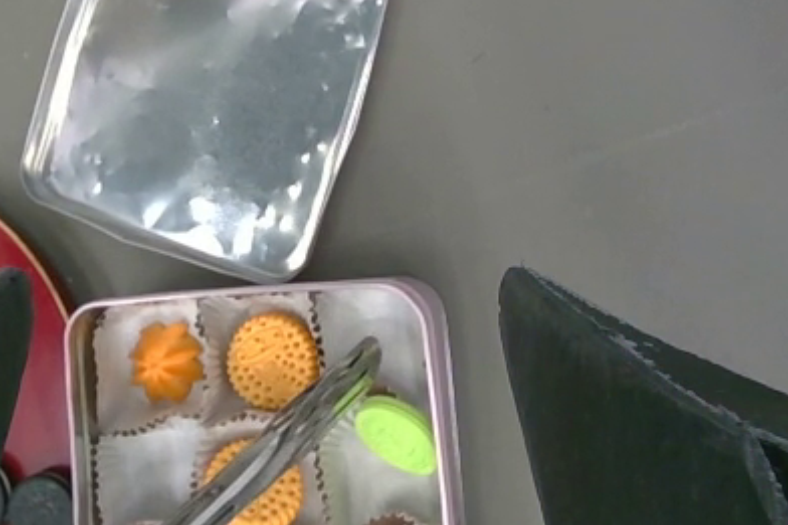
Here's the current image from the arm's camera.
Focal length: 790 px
Reading the camera's view from left to right, is the gripper reached before the orange flower cookie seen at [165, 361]?
No
If the left side of the image is trimmed away right up to the gripper, is the orange flower cookie removed?
Yes
